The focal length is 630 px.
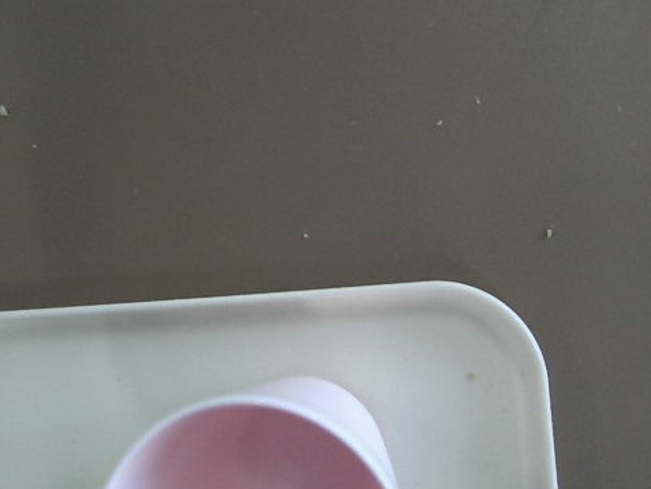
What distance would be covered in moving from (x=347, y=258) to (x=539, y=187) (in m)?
0.071

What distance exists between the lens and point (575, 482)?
0.218 meters

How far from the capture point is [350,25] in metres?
0.227

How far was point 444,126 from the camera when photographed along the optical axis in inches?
8.78

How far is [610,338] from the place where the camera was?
216 millimetres

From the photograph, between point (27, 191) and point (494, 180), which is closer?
point (494, 180)

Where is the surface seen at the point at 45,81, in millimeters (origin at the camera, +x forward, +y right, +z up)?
(242, -109, 63)

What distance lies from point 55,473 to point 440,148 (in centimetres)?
18.8

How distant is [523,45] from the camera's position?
220mm

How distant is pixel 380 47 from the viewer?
0.741 feet

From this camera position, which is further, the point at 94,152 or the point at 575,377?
the point at 94,152

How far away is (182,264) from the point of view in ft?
0.771

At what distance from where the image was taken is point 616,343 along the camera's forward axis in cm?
21.6

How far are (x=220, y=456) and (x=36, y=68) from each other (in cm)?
16.3

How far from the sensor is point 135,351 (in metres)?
0.235

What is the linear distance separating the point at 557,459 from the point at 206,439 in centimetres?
12.0

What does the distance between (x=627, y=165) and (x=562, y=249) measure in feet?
0.116

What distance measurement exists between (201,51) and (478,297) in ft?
0.441

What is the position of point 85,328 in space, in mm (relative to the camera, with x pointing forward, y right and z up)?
(237, -91, -32)

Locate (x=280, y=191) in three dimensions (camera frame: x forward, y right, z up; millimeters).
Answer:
(230, -17, 19)
